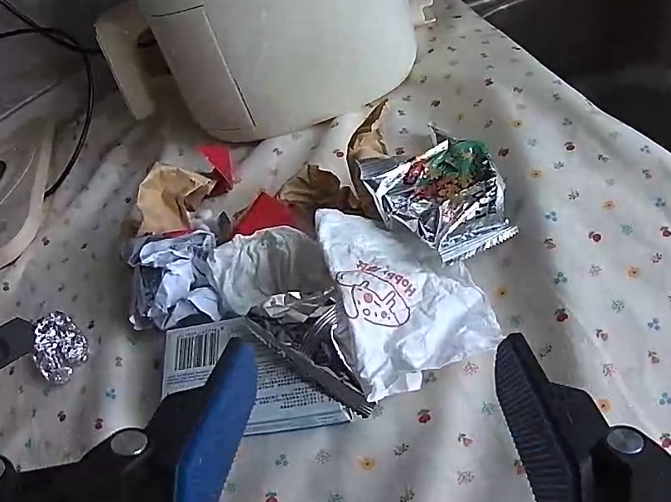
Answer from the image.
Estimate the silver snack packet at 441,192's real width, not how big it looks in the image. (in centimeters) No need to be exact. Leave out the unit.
7
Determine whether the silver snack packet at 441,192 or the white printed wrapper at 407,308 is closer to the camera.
white printed wrapper
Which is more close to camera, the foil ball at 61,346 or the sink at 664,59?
foil ball
